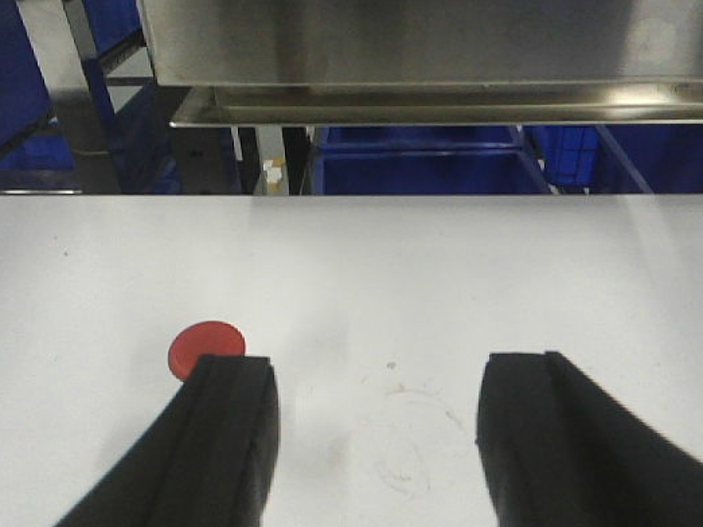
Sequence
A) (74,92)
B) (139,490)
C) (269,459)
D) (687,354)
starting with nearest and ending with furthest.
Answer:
(139,490) → (269,459) → (687,354) → (74,92)

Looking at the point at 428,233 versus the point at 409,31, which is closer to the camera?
the point at 409,31

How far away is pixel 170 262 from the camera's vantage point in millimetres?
488

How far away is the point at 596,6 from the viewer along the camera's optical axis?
1.364 feet

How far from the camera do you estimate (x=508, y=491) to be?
0.090 meters

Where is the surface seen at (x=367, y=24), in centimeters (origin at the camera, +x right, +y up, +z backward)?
(1.0, 15.6, -42.8)

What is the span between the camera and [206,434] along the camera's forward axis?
0.092m

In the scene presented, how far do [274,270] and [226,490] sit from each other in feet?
1.309

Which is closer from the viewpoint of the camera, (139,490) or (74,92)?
(139,490)

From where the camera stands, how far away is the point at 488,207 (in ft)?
1.742

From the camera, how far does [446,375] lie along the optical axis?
0.413 m

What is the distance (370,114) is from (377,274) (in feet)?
0.399

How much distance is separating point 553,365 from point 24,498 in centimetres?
34.7

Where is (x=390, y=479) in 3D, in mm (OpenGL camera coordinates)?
(21, -116, -369)

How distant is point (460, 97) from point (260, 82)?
0.150 meters

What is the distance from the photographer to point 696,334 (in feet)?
1.429

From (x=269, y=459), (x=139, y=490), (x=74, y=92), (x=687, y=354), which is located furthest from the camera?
(x=74, y=92)

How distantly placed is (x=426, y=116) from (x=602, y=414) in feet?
1.394

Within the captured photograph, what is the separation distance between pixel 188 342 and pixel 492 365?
0.257 metres

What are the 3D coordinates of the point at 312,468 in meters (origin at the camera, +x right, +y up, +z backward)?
(-0.021, -0.112, -0.375)

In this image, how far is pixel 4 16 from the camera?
71.7cm

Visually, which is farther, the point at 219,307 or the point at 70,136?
the point at 70,136

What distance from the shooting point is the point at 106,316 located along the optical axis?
453 millimetres
